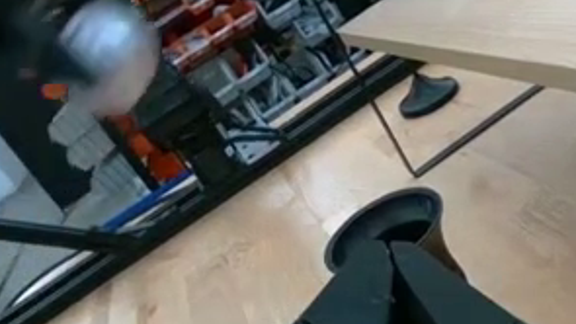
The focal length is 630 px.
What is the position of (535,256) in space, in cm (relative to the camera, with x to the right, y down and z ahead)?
(15.3, 5.8, 38.0)

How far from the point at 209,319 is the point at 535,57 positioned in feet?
1.26

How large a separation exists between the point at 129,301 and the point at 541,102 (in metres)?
0.46

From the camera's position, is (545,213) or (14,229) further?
(14,229)

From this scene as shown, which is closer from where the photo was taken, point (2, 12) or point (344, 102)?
point (2, 12)

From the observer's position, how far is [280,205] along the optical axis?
673mm

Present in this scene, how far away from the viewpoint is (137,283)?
2.342 feet

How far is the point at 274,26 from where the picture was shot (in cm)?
240.0

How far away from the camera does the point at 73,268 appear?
83.2 cm

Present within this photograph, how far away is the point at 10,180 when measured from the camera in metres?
4.57

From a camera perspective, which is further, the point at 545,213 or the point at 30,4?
the point at 545,213

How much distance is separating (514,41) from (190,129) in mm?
528

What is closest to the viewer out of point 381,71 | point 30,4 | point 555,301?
point 555,301

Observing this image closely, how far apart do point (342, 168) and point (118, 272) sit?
315 mm

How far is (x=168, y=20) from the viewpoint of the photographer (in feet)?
7.93

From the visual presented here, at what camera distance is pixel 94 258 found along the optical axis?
31.75 inches

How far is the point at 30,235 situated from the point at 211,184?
217mm

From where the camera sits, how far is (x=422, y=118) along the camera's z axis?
25.89 inches

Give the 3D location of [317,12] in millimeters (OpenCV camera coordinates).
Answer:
(114, -567, 2383)

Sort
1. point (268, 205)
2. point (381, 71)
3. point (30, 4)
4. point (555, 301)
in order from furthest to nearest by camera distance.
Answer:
point (381, 71) → point (268, 205) → point (30, 4) → point (555, 301)

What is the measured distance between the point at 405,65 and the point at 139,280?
415mm

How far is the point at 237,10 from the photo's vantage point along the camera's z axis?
2.41 meters

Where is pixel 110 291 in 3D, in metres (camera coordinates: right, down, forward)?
(-0.203, 0.149, 0.737)
